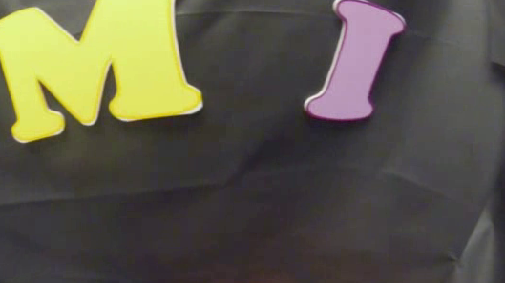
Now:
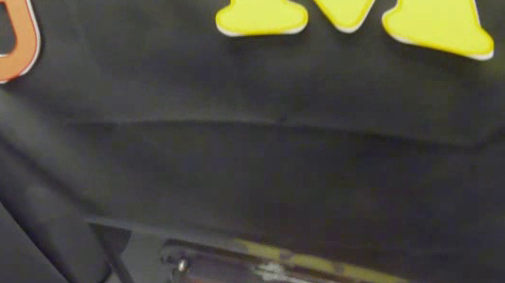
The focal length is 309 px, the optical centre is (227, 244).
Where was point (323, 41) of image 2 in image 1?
[80, 133]
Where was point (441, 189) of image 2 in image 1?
[209, 222]
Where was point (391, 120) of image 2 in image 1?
[146, 181]
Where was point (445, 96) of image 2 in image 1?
[182, 152]
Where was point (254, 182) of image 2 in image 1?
[73, 240]
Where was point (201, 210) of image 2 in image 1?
[49, 264]
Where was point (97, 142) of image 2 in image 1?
out of view
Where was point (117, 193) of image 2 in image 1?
out of view
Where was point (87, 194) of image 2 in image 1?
out of view
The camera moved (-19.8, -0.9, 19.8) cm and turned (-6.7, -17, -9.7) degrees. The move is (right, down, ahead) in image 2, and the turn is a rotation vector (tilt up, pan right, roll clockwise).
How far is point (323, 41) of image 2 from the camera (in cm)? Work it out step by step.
Match in image 1: (80, 133)
Lens distortion: too large to triangulate
Depth by eye ≈ 30.6 cm
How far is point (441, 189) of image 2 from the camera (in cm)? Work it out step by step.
Match in image 1: (209, 222)
Lens distortion: too large to triangulate
Depth by eye ≈ 42.2 cm
